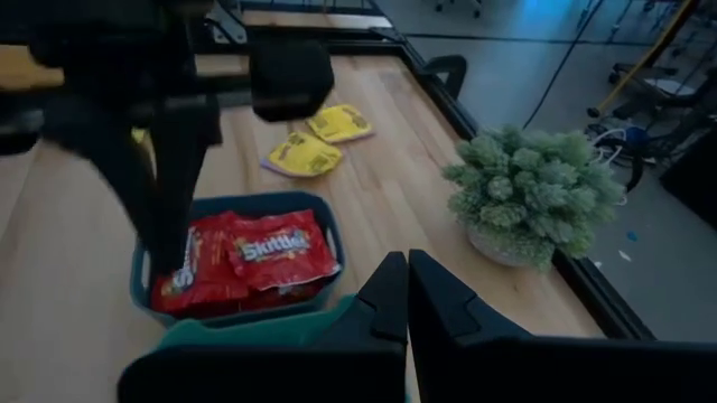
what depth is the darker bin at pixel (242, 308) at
27.9 cm
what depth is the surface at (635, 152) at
204.3 cm
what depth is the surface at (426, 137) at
53.2 cm
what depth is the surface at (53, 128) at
14.9 cm
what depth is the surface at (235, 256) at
27.8 cm
